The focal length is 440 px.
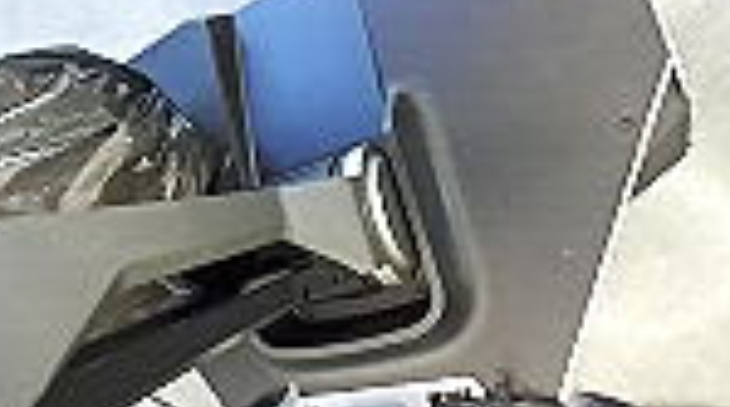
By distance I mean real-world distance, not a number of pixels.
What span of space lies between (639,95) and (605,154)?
0.050 m

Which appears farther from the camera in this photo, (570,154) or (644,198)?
(644,198)

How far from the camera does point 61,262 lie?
0.150 metres

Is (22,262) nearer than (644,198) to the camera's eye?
Yes

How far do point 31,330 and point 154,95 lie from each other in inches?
11.94

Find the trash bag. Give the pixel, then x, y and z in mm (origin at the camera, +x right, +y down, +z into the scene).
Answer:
[71,129], at (-204, -51, 310)

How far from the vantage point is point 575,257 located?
1.166 ft

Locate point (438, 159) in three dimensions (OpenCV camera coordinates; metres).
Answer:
(0.066, -0.039, 0.394)

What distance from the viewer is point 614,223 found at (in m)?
0.346

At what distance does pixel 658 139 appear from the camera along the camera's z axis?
0.366 metres

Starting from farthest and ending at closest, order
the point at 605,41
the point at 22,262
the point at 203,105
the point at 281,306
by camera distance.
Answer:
the point at 203,105 → the point at 605,41 → the point at 281,306 → the point at 22,262

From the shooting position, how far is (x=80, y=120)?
31.6cm

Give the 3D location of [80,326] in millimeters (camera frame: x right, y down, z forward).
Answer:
(-93, 40, 147)

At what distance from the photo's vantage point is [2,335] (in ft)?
0.417

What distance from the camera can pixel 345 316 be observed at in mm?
434

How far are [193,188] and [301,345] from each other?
0.180 metres

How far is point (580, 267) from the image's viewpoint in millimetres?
352

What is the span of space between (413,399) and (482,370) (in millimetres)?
72
